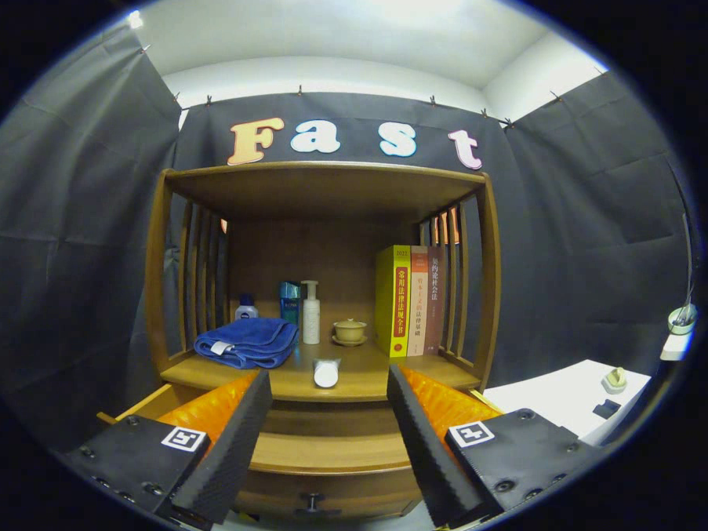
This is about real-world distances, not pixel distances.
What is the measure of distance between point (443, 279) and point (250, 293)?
0.506 m

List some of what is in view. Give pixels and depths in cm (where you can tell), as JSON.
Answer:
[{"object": "folded blue towel", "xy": [248, 343], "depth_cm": 42.9}, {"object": "countertop", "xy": [369, 370], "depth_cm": 44.0}, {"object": "white pump bottle", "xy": [310, 313], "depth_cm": 63.9}, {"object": "white table", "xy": [565, 395]}, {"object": "small blue-capped bottle", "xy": [245, 307], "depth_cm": 63.9}, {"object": "top shelf", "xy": [322, 185], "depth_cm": 43.9}]

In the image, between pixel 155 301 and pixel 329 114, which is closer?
pixel 155 301

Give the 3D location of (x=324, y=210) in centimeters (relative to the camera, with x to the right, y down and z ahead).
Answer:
(-6.8, -15.1, 60.1)

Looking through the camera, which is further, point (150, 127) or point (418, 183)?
point (150, 127)

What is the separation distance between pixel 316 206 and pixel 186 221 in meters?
0.287

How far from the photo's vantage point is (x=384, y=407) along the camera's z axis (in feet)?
1.207

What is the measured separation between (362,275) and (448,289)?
25.1 cm

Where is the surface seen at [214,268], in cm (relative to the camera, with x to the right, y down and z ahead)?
(-33.5, 0.7, 55.5)

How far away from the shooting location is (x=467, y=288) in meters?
0.468

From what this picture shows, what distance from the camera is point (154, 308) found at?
319mm

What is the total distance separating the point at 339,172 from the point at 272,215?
11.72 inches

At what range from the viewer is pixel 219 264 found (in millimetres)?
597

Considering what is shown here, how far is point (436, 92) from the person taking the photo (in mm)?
1364

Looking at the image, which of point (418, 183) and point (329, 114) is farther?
point (329, 114)

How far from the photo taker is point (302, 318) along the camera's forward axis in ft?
2.155

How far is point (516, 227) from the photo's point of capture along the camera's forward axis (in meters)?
1.127

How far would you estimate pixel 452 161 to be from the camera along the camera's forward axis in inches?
46.04
